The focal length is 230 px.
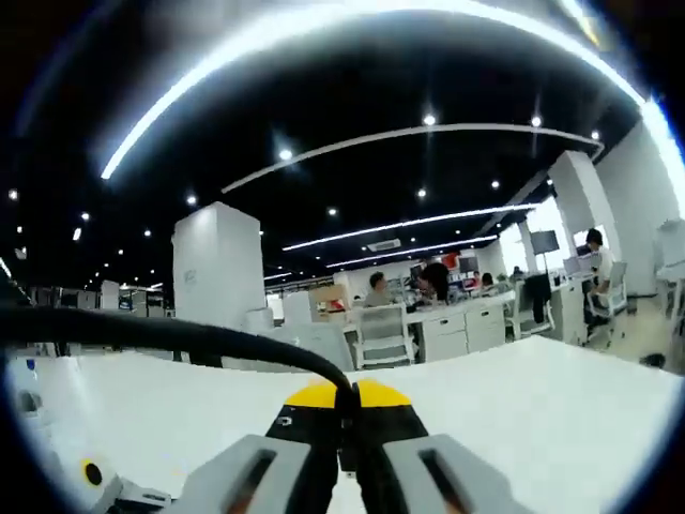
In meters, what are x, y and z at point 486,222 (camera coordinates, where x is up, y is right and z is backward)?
(1.276, 3.659, -4.992)

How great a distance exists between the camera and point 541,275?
1.412m

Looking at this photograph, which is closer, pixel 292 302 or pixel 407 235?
pixel 292 302

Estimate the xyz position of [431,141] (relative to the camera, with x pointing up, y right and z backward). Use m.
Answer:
(1.811, 1.202, -2.635)

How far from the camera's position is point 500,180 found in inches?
137.28

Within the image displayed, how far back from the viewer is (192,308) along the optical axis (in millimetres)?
2408

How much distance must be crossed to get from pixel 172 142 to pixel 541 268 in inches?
304.25

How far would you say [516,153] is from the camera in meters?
2.635

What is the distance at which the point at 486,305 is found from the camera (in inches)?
70.48

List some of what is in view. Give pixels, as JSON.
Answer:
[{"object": "black data cable", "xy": [161, 334]}]

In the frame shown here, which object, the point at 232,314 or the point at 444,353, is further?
the point at 232,314

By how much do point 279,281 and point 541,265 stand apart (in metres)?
6.743

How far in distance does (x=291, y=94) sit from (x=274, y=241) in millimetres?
3672

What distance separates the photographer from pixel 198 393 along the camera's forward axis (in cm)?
51.0

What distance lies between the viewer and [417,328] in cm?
196.8

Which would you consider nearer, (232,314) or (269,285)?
(232,314)

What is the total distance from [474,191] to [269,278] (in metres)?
4.964

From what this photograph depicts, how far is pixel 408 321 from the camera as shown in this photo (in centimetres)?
188.8
